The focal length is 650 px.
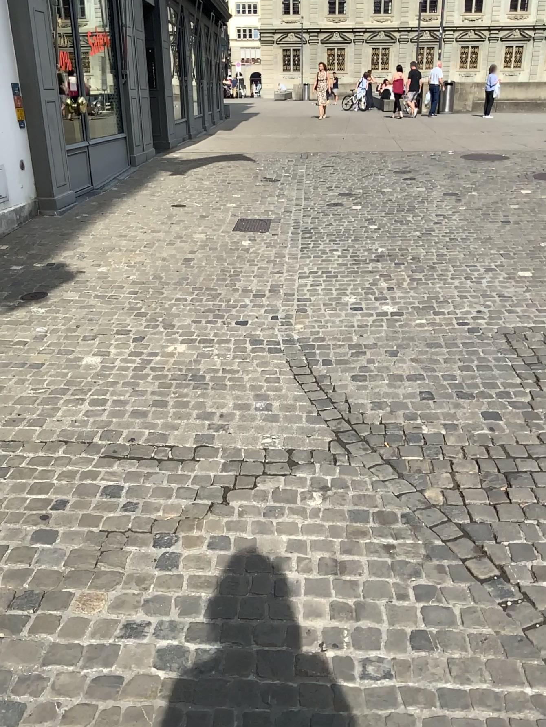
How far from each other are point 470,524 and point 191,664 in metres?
1.16

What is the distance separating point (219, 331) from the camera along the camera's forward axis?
4.16 meters

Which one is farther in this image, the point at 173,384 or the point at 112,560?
the point at 173,384

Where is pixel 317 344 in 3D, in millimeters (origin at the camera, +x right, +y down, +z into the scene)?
(271, -119, 3978)

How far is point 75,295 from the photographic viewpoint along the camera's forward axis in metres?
4.77

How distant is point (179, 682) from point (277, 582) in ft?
1.59

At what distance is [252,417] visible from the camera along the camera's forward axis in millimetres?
3192

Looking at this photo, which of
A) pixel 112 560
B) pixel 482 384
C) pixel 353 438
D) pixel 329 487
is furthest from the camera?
pixel 482 384

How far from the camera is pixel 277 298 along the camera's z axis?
186 inches

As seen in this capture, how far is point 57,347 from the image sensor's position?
3944 mm

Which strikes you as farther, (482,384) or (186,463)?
(482,384)

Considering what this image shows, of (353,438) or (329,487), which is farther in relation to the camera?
(353,438)

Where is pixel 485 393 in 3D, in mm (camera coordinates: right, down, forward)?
(1100, 153, 3363)

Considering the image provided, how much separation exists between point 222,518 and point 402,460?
860 mm

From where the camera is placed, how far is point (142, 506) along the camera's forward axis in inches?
99.9

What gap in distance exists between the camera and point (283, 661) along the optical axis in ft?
6.17

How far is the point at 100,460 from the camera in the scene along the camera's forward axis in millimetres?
2821

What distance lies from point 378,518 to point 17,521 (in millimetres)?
1343

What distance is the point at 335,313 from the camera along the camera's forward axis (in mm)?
4434

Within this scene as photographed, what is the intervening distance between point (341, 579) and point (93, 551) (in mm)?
857

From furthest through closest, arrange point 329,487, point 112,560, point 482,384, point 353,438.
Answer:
point 482,384 → point 353,438 → point 329,487 → point 112,560

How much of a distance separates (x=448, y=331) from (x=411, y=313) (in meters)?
0.38

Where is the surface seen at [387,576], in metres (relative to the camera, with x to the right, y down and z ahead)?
(0.39, 0.72, 2.21)
